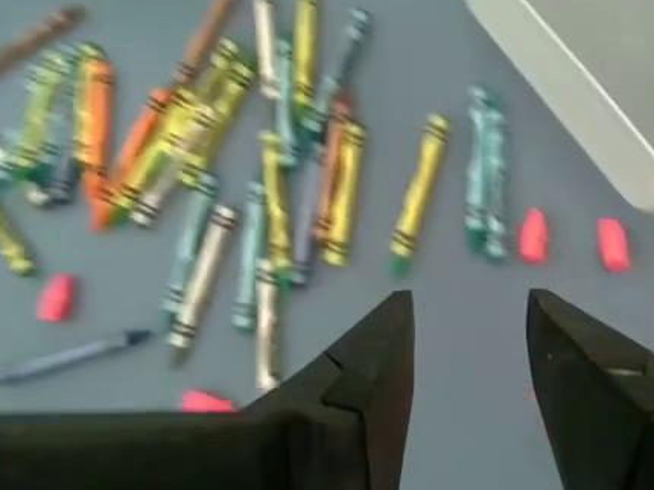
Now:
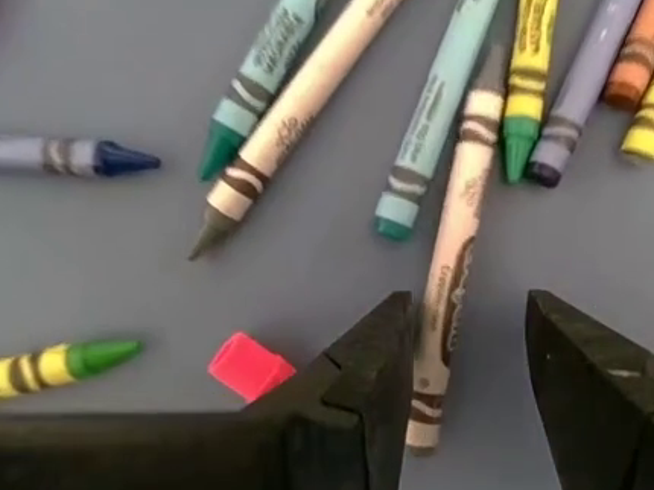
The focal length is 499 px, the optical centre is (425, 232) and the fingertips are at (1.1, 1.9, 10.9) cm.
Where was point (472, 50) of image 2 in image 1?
[253, 246]
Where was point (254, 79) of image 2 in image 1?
[175, 288]
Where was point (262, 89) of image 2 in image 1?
[178, 291]
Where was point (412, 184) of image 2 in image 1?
[244, 308]
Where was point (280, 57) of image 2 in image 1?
[182, 276]
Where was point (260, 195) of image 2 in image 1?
[193, 336]
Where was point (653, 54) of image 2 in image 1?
[324, 221]
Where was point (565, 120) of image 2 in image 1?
[297, 261]
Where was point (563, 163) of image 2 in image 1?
[301, 279]
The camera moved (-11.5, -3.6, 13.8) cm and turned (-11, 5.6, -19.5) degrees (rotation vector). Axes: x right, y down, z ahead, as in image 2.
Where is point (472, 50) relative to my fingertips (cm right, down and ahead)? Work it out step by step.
Match in image 1: (253, 246)
Lens distortion: small
With the camera's turn undone = (253, 246) rotated by (11, -5.6, 19.5) degrees = (214, 79)
Shift in x = 214 − 472 = -258 px
Pixels from centre = 214 − 425 = -211 px
Depth = (focal length × move right − pixels from centre × move ahead) ÷ shift = (499 × (-11.5) − (-211) × 13.8) ÷ (-258) = (-5738.5 − (-2911.8)) ÷ (-258) = -2826.7 ÷ (-258) = 11.0 cm
Right of the camera = (x − centre x) × depth ÷ focal length = (472 − 425) × 11.0 ÷ 499 = 1.0 cm
Down from the camera = (y − centre y) × depth ÷ focal length = (50 − 232) × 11.0 ÷ 499 = -4.0 cm
Offset = (right, down, depth) − fingertips = (1.0, -4.0, 11.0) − (1.1, 1.9, 10.9) = (-0.1, -5.9, 0.1) cm
Would closing now pinch that exact spot? no
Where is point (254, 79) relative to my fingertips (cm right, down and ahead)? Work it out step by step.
Match in image 1: (175, 288)
Lens distortion: small
With the camera's turn undone = (175, 288) rotated by (11, -5.6, 19.5) degrees = (119, 92)
Shift in x = 119 − 254 = -135 px
Pixels from centre = 119 − 425 = -306 px
Depth = (focal length × move right − pixels from centre × move ahead) ÷ shift = (499 × (-11.5) − (-306) × 13.8) ÷ (-135) = (-5738.5 − (-4222.8)) ÷ (-135) = -1515.7 ÷ (-135) = 11.2 cm
Right of the camera = (x − centre x) × depth ÷ focal length = (254 − 425) × 11.2 ÷ 499 = -3.8 cm
Down from the camera = (y − centre y) × depth ÷ focal length = (79 − 232) × 11.2 ÷ 499 = -3.4 cm
Offset = (right, down, depth) − fingertips = (-3.8, -3.4, 11.2) − (1.1, 1.9, 10.9) = (-4.9, -5.3, 0.3) cm
Would closing now pinch that exact spot? no
